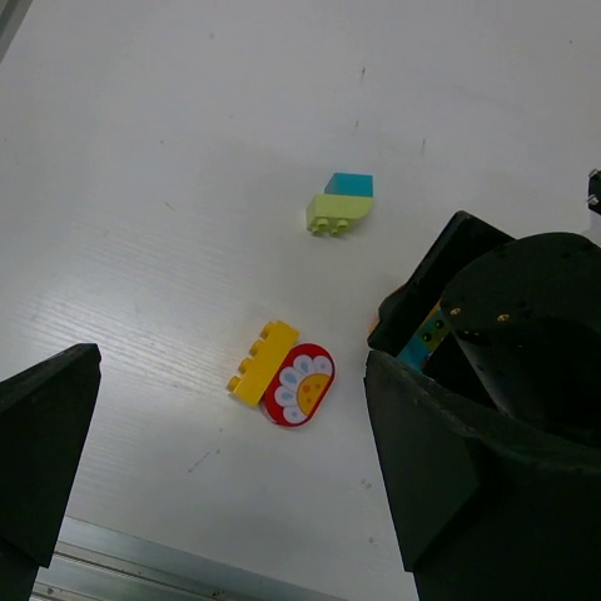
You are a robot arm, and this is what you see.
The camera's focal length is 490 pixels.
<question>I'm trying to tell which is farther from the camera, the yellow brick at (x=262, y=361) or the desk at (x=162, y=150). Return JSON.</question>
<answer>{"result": "desk"}</answer>
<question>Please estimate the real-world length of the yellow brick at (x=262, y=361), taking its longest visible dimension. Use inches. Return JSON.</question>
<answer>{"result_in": 2.5}</answer>
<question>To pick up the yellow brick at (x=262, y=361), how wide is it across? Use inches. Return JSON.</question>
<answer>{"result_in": 0.9}</answer>
